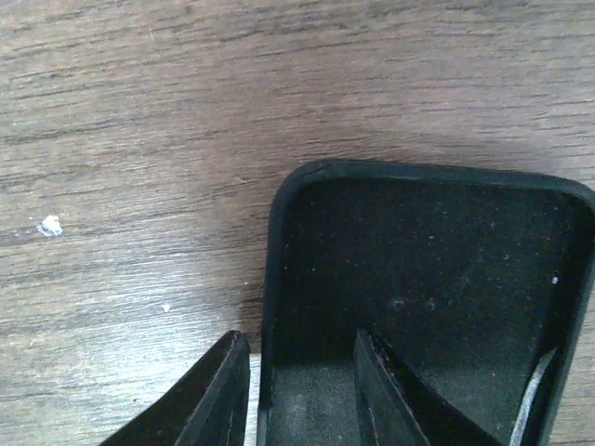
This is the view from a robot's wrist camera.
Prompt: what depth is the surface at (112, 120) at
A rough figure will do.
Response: 8 centimetres

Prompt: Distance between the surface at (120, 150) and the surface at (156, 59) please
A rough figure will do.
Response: 2 centimetres

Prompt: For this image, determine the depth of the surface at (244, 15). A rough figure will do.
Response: 8 centimetres

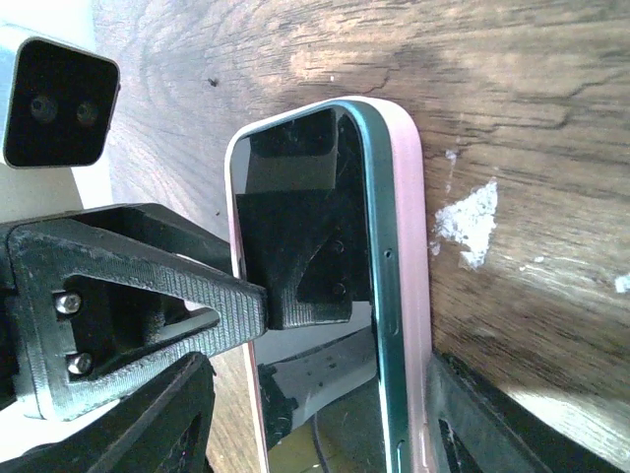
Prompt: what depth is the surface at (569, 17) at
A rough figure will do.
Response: 6 centimetres

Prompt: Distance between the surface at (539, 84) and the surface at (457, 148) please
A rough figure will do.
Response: 2 centimetres

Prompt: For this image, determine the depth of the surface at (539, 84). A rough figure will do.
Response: 7 centimetres

